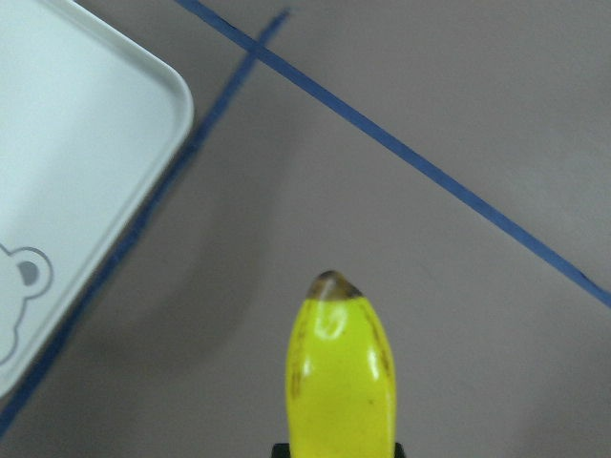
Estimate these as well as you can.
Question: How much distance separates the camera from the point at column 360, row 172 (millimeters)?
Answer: The camera is 327 millimeters from the point at column 360, row 172.

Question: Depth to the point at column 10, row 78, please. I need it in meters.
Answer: 0.32 meters or so.

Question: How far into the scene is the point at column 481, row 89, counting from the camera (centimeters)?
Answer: 34 centimeters, roughly.

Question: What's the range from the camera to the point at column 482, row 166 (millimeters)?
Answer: It's roughly 332 millimeters from the lens.

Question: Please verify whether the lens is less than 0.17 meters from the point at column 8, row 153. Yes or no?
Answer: no

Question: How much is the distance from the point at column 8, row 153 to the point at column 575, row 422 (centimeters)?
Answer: I'd say 45 centimeters.

